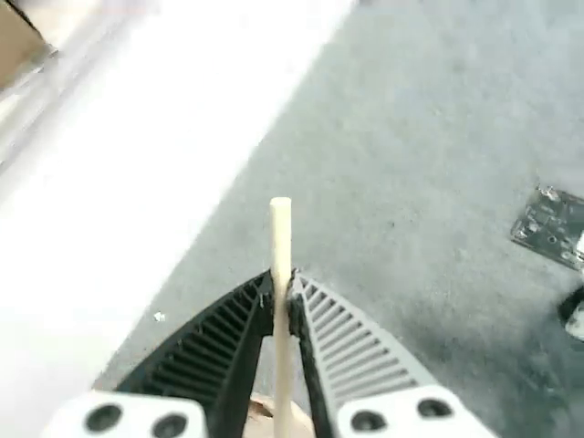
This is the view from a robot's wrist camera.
**Question:** Which lies at the greater depth: the point at (447, 290) or the point at (285, 247)?
[a] the point at (447, 290)
[b] the point at (285, 247)
**Answer:** a

**Question:** I'd like the distance from the camera to the wooden chopstick near (280, 237).
[a] 0.077m
[b] 0.129m
**Answer:** b

**Question:** what is distance of the point at (297, 131) to the camera
[a] 0.896m
[b] 0.543m
**Answer:** b

